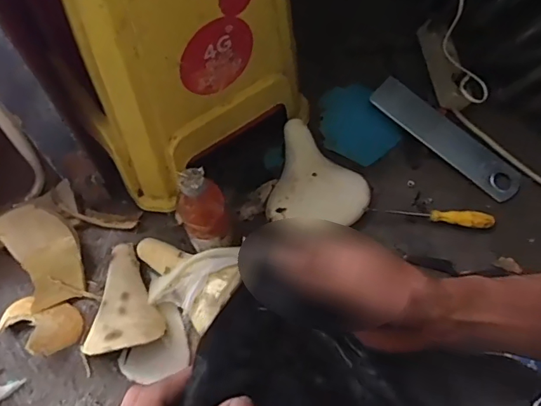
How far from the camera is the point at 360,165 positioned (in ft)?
2.89

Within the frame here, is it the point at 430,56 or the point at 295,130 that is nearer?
the point at 295,130

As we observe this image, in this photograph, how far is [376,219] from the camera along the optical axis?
83.5cm

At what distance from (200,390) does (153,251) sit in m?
0.54

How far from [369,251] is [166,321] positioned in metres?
0.45

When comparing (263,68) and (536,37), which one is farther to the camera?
(536,37)

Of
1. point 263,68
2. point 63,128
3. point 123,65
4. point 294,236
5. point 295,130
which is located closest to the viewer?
point 294,236

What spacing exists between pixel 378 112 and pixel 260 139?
241 millimetres

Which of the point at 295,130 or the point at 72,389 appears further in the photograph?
the point at 295,130

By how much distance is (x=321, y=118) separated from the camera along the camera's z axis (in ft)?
3.02

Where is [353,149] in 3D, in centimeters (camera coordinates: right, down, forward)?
(15.5, -10.0, 89.4)

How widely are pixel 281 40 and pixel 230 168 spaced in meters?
0.23

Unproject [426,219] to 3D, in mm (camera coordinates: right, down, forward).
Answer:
(268, 28, 828)

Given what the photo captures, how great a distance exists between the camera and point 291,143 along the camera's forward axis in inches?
32.85

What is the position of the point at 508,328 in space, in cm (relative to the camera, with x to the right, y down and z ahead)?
(18.2, 9.7, 36.9)

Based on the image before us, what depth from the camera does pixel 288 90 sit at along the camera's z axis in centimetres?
80.9

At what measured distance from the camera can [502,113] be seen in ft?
3.05

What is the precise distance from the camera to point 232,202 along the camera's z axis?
2.751ft

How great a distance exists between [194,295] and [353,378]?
437mm

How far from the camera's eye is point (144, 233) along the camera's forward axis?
828 mm

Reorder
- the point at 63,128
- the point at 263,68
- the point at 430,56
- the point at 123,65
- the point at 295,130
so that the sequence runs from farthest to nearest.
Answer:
1. the point at 430,56
2. the point at 295,130
3. the point at 263,68
4. the point at 63,128
5. the point at 123,65

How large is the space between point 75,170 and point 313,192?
38.1cm

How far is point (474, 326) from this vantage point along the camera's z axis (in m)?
0.37
